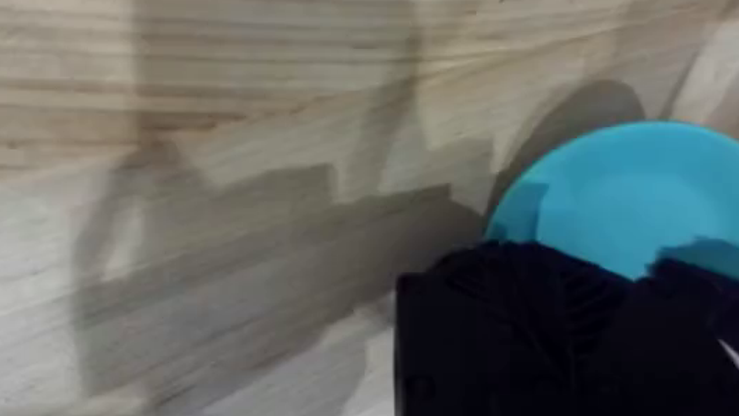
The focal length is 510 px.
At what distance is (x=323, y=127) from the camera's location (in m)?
0.15

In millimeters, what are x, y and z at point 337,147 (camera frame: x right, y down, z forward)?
(-9, -18, 151)

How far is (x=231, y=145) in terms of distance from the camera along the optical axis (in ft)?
0.44

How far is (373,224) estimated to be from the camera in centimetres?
17.2

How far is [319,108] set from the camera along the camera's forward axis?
143 millimetres

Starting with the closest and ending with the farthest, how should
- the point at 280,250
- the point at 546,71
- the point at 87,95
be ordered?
1. the point at 87,95
2. the point at 280,250
3. the point at 546,71

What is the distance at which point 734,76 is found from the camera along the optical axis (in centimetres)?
25.4

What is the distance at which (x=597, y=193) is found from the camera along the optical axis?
0.645 ft

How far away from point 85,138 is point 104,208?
18mm

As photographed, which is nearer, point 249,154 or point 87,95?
point 87,95

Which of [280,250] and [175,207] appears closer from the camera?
[175,207]

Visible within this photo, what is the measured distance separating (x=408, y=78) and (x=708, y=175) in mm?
127

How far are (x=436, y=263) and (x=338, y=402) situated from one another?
0.07 metres

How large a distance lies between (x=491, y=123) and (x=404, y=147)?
1.45 inches

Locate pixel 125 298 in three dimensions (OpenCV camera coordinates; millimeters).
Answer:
(-65, 24, 137)

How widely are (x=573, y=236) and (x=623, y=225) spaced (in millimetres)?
21

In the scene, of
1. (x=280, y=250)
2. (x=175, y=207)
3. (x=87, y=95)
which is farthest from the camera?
(x=280, y=250)

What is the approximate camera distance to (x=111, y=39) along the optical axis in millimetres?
111

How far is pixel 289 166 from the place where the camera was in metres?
0.15

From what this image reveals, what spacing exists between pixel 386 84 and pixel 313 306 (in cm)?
7.8

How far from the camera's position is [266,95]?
0.13 m

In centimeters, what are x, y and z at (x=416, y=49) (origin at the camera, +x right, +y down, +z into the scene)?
(1.4, -4.7, 15.1)

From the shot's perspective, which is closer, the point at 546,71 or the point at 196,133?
the point at 196,133
